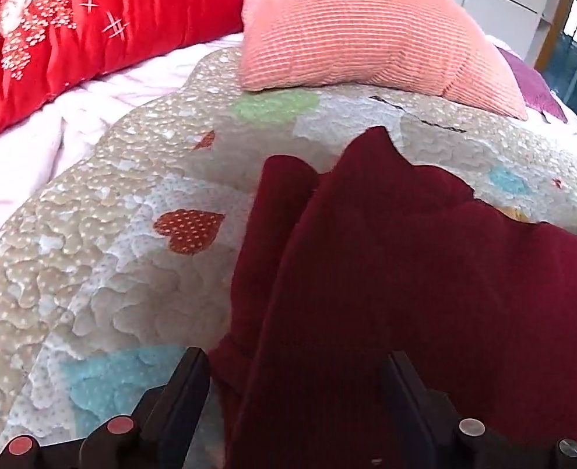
1. How far is pixel [292, 265] away from pixel [285, 404] (centimeters)? Leave out the unit.
6.4
2. How far is pixel [55, 137] away from pixel [87, 433] (centimeters)? Leave out the unit.
29.3
3. How far is pixel [212, 296] away from pixel [95, 435] (centimeters)? Leave out the unit.
13.2
4. What distance separates pixel [292, 265] from the camera (centimeters)? Leave out the unit.
16.3
5. How far away from the viewer does pixel [285, 404] sit (centimeters)? Leave out the unit.
12.0
6. From the camera, how far is pixel [212, 296] (centimeters)? Leave out the unit.
19.6
7. Estimate how far from the lens pixel [87, 433] is. Report lengths in centimeters. Leave out the unit.
13.1
